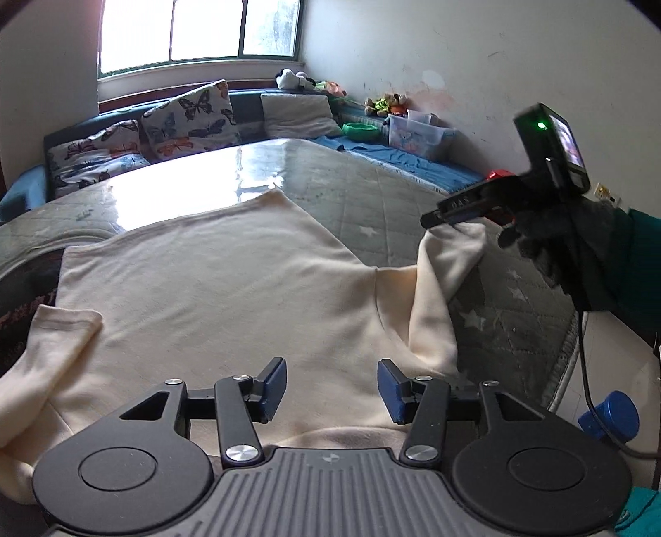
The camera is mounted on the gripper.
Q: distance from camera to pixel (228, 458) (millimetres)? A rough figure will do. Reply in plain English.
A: In camera coordinates, pixel (228, 458) has a depth of 62 mm.
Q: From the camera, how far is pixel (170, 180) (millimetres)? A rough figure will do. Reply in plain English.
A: The camera sees pixel (170, 180) at a depth of 399 mm.
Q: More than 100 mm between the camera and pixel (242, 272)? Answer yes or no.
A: yes
